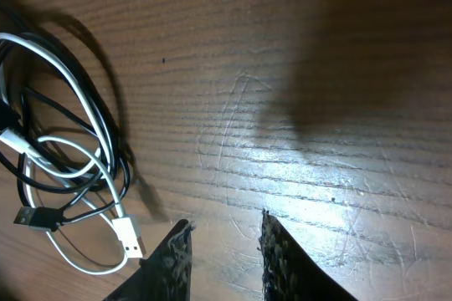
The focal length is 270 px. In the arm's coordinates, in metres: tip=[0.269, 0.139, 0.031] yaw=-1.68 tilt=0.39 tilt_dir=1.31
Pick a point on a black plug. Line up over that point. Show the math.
Black plug: at (42, 218)
Where the gripper would land: (254, 188)
Gap right in the picture ~ -0.133 m
Gap up in the picture ~ -0.038 m
Picture right, in the arm's axes = (cos(yaw), sin(yaw)) = (cos(-1.68), sin(-1.68)) = (-0.109, -0.994)
Picture up, in the arm's axes = (-sin(yaw), cos(yaw)) = (0.994, -0.109)
Move = gap right * picture right + gap up * picture up = -0.133 * (-0.109, -0.994) + (-0.038) * (0.994, -0.109) = (-0.023, 0.136) m
Target = tip + move = (0.269, 0.139) + (-0.023, 0.136) = (0.246, 0.275) m
Distance to move = sqrt((-0.023)**2 + 0.136**2) = 0.138 m
Lined up already (within 0.02 m)? 0.138 >= 0.02, so no
